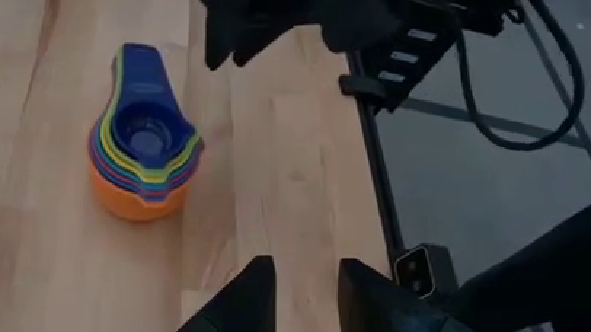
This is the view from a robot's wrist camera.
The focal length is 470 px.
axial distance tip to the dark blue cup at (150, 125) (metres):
0.257
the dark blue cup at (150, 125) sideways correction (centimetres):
10.3 to the left
